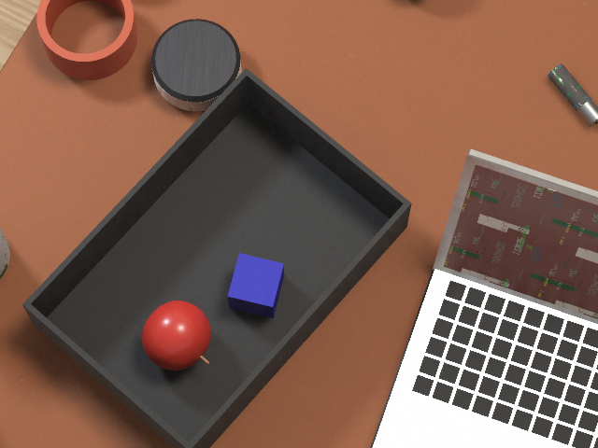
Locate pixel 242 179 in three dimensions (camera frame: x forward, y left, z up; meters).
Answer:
(1.769, 0.054, 0.042)

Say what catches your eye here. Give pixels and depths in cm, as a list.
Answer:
- can (194, 63): 176.9 cm
- battery (575, 94): 177.9 cm

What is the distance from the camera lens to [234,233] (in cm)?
175.3

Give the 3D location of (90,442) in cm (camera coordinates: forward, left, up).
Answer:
(169.8, 19.0, -19.9)

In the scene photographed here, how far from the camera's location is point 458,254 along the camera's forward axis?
1702 mm

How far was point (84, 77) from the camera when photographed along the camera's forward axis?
5.890ft

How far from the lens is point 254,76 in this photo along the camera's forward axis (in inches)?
67.81

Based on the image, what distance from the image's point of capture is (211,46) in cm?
177.4

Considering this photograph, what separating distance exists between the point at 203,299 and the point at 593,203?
1.256 ft

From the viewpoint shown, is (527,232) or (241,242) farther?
(241,242)

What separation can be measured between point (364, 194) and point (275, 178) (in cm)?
8.7

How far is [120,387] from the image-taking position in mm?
1636

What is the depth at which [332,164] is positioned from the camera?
175.3 cm

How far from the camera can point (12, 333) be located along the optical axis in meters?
1.728

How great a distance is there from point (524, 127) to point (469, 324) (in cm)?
20.7

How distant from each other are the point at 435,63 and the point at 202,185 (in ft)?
0.842
